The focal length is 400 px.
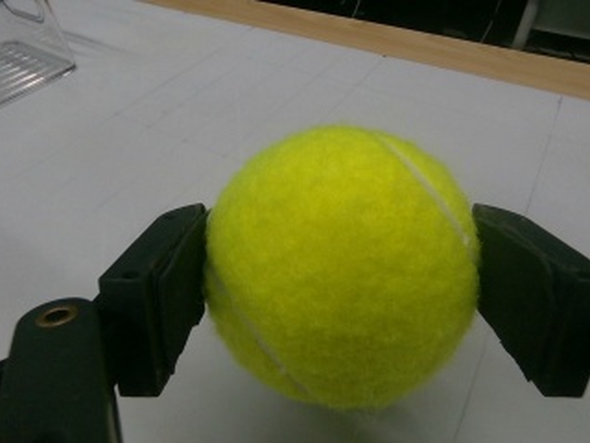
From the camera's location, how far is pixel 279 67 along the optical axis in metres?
0.288

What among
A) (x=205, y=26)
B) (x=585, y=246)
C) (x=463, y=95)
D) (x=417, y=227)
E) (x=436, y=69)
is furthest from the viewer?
(x=205, y=26)

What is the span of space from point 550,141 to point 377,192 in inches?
8.01

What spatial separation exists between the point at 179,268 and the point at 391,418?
0.301 ft

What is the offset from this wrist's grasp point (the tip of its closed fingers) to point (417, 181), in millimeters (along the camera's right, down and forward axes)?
(9, -13, -45)

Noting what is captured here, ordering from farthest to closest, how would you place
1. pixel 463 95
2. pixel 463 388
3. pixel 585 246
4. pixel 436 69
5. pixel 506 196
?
pixel 436 69 → pixel 463 95 → pixel 506 196 → pixel 585 246 → pixel 463 388

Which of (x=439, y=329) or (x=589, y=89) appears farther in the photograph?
(x=589, y=89)

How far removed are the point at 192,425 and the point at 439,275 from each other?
10.2 cm

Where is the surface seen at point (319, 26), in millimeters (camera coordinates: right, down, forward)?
(22, -172, 354)

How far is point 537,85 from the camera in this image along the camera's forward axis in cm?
27.7

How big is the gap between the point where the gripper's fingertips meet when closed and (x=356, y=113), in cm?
15.2

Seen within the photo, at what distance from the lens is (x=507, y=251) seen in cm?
7.5

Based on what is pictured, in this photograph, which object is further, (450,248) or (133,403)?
(133,403)

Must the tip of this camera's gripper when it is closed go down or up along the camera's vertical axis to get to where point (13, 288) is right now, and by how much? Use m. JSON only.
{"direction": "down", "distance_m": 0.022}

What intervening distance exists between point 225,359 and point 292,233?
96 millimetres

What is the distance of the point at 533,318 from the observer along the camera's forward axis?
0.068 m

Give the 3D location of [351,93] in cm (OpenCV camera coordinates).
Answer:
(3.7, -8.3, 26.0)

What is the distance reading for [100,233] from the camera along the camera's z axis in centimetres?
18.7

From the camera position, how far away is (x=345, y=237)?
0.061 m

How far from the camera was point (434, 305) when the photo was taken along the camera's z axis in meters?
0.064

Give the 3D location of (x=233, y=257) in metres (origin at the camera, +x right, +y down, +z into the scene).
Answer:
(-0.010, 0.006, 0.069)

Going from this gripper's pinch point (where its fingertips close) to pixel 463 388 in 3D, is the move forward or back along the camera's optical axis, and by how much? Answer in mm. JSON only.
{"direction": "forward", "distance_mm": 19}

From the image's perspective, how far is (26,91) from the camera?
0.917 ft

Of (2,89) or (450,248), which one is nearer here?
(450,248)

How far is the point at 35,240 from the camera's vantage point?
7.33 inches

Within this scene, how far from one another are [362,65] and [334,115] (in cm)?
6.7

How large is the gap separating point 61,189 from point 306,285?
19.4 centimetres
